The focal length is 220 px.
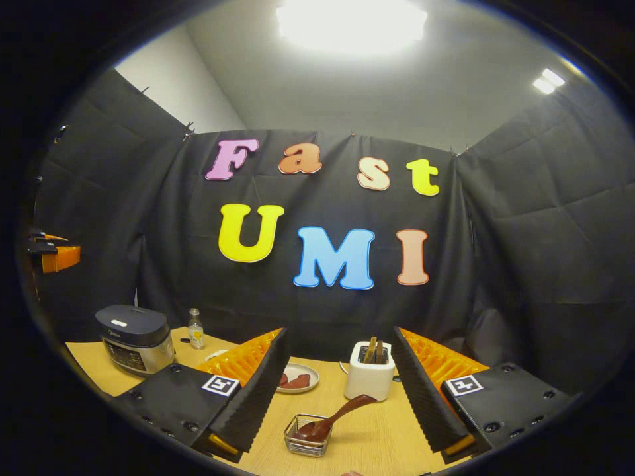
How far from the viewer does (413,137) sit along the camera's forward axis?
2549mm

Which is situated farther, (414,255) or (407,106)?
(407,106)

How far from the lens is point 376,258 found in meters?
1.00

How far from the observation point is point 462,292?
874 millimetres

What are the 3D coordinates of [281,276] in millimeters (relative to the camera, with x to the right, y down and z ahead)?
(-175, 209, 999)

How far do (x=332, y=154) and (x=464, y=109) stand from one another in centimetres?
210.8

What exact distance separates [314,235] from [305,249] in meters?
0.09

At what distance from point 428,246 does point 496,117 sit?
238.5 centimetres

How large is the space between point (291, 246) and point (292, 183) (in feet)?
1.30

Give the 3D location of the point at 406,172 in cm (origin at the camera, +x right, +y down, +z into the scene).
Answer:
(53.5, -46.4, 116.9)

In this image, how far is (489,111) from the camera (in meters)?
1.45

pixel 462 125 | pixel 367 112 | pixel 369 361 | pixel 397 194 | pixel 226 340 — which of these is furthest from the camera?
pixel 367 112

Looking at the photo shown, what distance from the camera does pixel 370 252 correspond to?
101.7 centimetres

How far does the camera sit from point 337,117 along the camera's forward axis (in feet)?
9.02

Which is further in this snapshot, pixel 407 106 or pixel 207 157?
pixel 407 106

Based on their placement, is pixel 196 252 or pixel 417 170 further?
pixel 417 170

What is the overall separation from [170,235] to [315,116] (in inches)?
115.68

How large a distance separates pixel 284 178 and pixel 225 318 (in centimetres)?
90.9

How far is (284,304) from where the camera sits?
966 mm

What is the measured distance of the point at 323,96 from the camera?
2.42 m

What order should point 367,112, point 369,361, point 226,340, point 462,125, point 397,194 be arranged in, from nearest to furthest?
point 369,361 → point 226,340 → point 397,194 → point 462,125 → point 367,112

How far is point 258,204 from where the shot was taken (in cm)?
109.5

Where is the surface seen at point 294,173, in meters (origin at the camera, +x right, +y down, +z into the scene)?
(-0.135, -0.413, 1.155)
